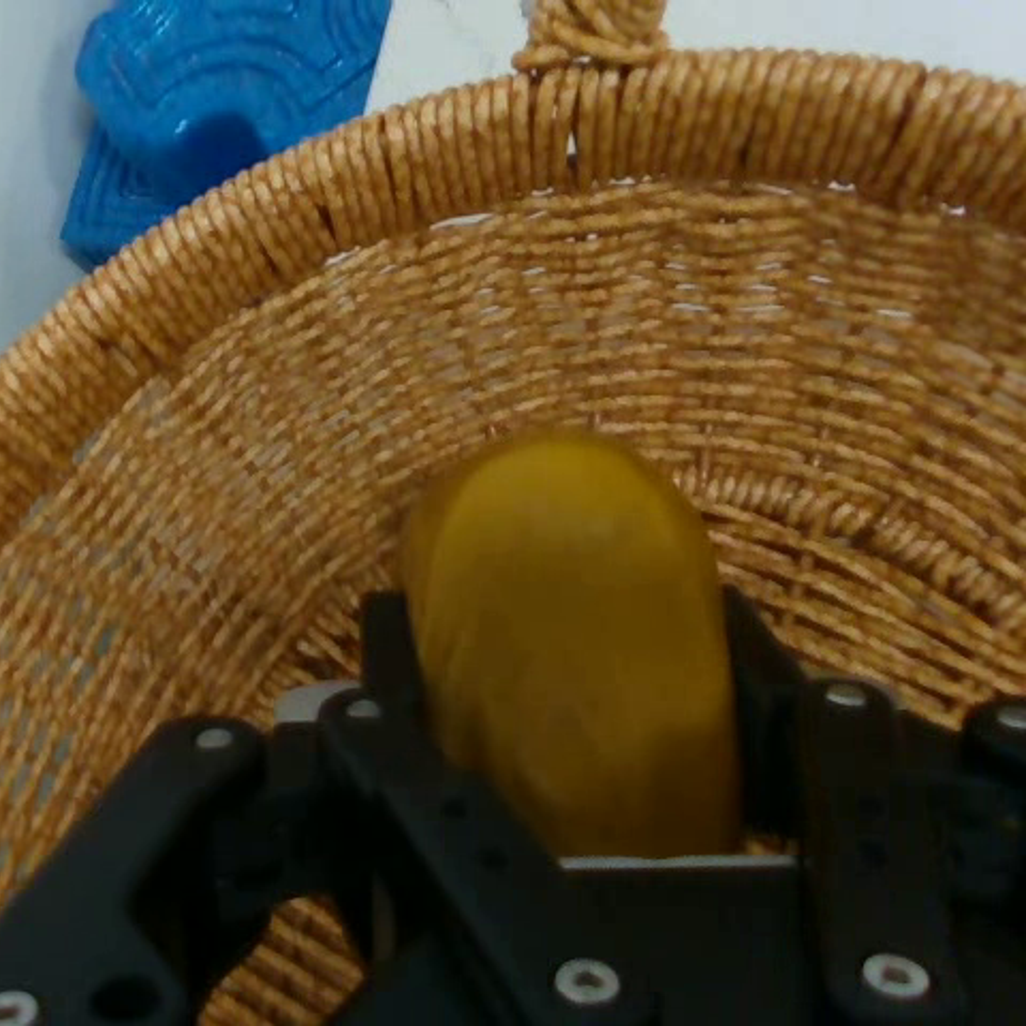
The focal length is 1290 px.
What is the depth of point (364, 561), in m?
0.240
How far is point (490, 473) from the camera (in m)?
0.170
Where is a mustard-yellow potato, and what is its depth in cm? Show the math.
Pixel: (563, 588)
Opposite edges: (423, 669), (724, 632)
Apparent size = √((724 - 423)² + (669 - 632)²) = 303 px
Real size ≈ 3.8 cm
Depth = focal length × real size / apparent size = 1290 × 3.8 / 303 = 16.2 cm
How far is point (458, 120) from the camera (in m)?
0.215
